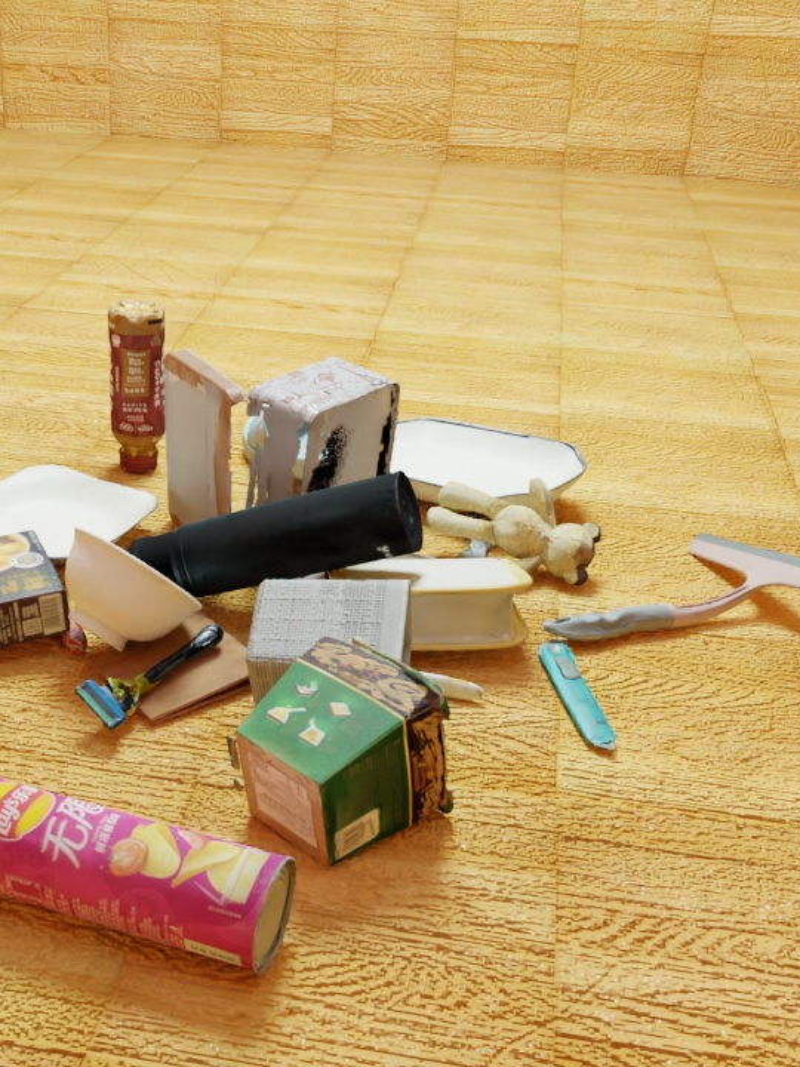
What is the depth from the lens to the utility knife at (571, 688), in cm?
106.4
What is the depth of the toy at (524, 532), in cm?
124.5
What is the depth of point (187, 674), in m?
1.06
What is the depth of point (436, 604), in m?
1.13
